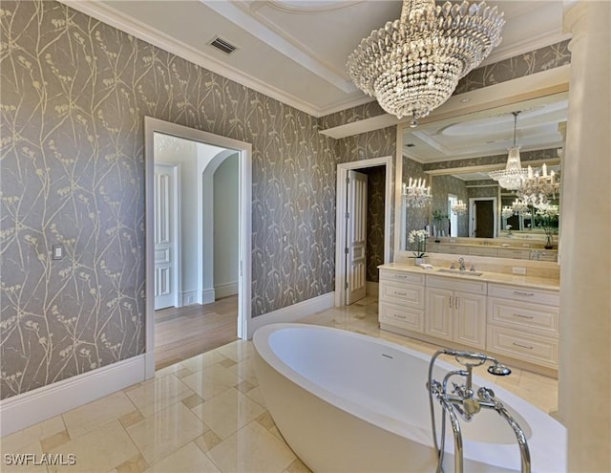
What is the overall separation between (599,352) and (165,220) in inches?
194

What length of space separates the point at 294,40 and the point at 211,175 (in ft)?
8.65

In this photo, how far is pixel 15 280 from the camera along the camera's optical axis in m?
1.83

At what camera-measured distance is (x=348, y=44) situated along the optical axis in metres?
2.69

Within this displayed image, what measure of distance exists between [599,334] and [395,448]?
0.96m

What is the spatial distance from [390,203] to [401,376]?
2.59 m

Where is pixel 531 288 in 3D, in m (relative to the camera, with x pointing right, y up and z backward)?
(2.09, -0.48, -2.59)

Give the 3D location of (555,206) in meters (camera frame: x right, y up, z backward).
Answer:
(2.58, 0.31, -2.88)

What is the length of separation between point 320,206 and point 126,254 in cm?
274

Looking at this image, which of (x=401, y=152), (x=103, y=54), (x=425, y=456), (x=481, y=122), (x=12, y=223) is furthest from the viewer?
(x=401, y=152)

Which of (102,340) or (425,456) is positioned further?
(102,340)

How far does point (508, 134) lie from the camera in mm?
3135

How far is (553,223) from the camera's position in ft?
9.46

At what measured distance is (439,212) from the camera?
3680 mm

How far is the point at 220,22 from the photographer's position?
2295mm

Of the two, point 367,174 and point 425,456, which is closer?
point 425,456

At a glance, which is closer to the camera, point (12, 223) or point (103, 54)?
point (12, 223)

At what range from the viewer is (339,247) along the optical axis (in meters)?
4.67

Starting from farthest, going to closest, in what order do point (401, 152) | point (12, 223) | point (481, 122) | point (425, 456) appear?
point (401, 152)
point (481, 122)
point (12, 223)
point (425, 456)

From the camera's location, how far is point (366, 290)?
5.44m

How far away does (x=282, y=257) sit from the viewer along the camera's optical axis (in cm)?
377

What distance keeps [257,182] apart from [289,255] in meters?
1.11

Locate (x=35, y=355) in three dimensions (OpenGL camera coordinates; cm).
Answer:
(-186, -82, -193)
